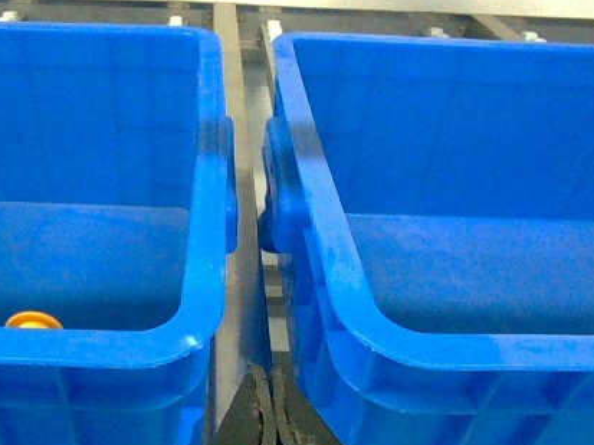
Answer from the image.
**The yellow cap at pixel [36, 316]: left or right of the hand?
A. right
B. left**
B

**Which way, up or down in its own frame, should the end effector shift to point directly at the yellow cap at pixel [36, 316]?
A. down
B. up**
A

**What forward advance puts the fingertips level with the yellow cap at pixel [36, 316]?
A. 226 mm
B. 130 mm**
A

